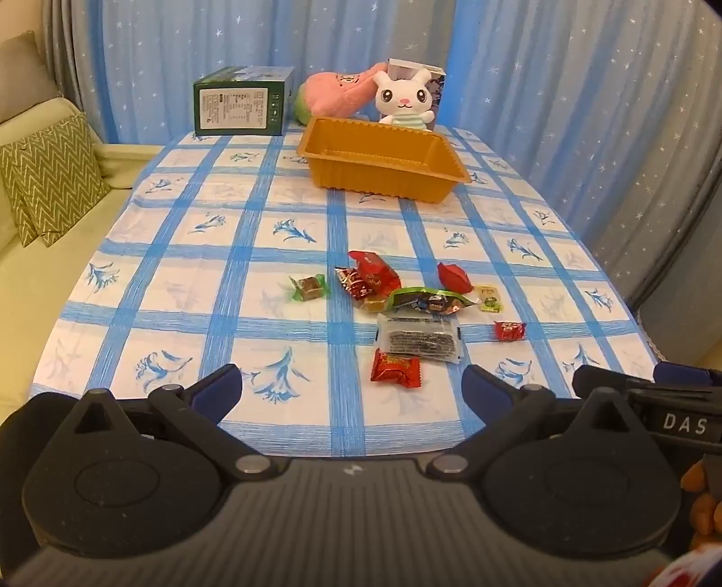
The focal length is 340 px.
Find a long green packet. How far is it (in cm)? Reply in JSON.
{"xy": [429, 300], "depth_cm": 35.0}
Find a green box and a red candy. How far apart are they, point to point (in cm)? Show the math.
Green box: pixel (249, 98), depth: about 61.0 cm
Red candy: pixel (455, 280), depth: about 36.3 cm
Gap across the image: about 51.0 cm
Depth gap = 61.0 - 36.3 = 24.7 cm
Total distance = sqrt(gap across the image^2 + depth gap^2) = sqrt(51.0^2 + 24.7^2) = 56.7 cm
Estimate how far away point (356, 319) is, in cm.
35.0
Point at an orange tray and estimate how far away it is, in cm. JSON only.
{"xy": [389, 170], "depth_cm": 47.9}
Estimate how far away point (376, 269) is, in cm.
33.7
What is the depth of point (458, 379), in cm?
31.0
